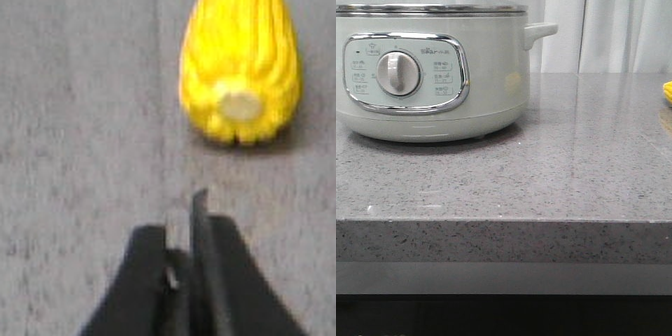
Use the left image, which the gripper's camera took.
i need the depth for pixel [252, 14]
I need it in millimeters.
372

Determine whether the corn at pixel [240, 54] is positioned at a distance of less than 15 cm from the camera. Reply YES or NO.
NO.

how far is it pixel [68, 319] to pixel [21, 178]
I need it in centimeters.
8.9

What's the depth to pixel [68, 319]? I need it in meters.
0.269

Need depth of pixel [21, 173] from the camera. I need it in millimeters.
347

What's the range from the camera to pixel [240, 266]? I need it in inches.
4.0

